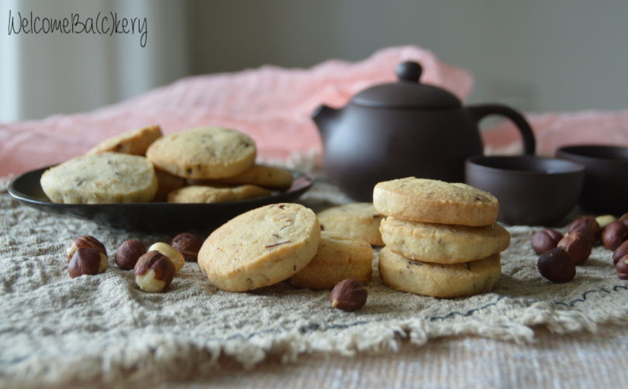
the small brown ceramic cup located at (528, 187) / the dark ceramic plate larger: the dark ceramic plate
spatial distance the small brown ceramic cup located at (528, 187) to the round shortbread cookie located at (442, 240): 12.2 cm
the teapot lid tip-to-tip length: 6.2 cm
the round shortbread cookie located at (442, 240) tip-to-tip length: 5.6 cm
